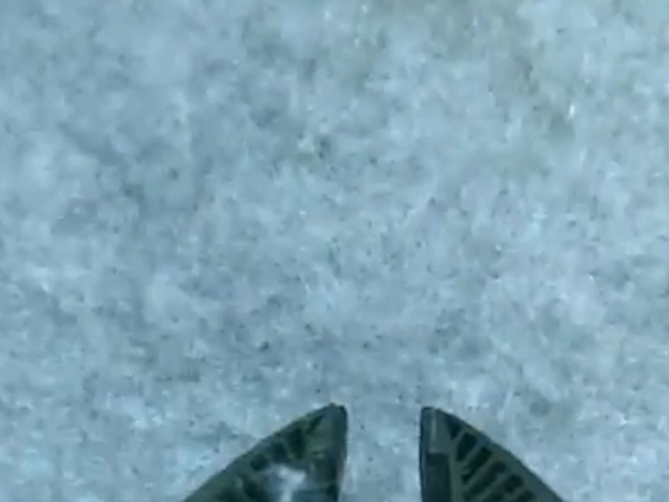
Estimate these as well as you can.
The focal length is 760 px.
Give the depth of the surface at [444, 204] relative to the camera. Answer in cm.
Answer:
13.8 cm
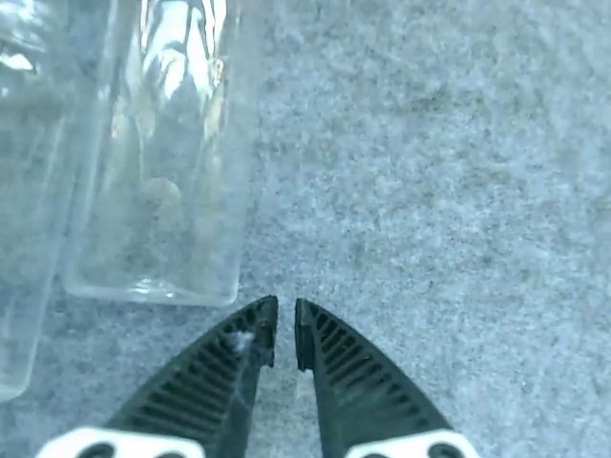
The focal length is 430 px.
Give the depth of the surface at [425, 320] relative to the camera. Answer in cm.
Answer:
13.7 cm
